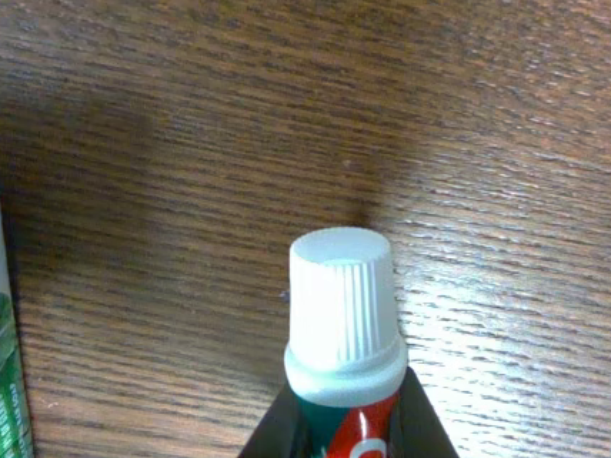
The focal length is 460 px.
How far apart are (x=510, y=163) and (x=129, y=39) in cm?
6.7

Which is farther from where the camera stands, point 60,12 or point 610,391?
point 610,391

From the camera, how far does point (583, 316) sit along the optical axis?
0.297 ft

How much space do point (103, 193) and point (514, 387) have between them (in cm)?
9.1

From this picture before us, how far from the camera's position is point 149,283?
9.0 centimetres

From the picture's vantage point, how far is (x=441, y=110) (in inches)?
3.02

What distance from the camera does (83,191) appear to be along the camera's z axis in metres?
0.083

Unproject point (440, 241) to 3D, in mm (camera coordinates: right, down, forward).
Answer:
(25, 2, 85)

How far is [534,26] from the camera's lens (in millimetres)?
72

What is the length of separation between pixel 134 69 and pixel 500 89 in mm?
60

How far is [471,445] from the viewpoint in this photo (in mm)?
103

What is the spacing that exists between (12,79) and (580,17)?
9.2 cm

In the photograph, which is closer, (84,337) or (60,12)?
(60,12)

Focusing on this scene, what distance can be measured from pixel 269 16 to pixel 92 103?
0.032 m

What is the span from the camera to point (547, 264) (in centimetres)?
8.6

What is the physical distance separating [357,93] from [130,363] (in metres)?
0.070

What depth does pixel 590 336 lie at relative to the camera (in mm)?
92

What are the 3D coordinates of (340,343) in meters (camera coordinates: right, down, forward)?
(0.005, 0.017, 0.070)

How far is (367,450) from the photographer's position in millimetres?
64

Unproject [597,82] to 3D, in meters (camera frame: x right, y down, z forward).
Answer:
(0.049, -0.025, 0.074)

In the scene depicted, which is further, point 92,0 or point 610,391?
point 610,391
